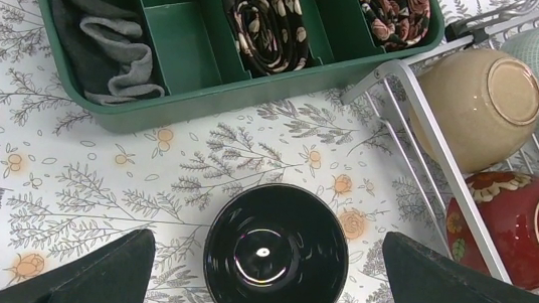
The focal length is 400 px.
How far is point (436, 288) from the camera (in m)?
0.104
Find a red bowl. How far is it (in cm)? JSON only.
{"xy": [535, 223], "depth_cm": 30.0}
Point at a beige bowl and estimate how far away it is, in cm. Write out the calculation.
Location: (482, 93)
Edges: (463, 51), (512, 153)
Apparent size = √((512 - 463)² + (153 - 51)²) = 113 px
Physical size ≈ 9.6 cm
Depth = focal length × physical size / apparent size = 400 × 9.6 / 113 = 34.0 cm
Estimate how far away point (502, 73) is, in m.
0.317
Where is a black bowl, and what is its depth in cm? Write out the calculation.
Location: (276, 255)
Edges: (204, 260), (347, 260)
Apparent size = 347 - 204 = 143 px
Physical size ≈ 10.9 cm
Depth = focal length × physical size / apparent size = 400 × 10.9 / 143 = 30.5 cm
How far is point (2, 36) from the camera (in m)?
0.317
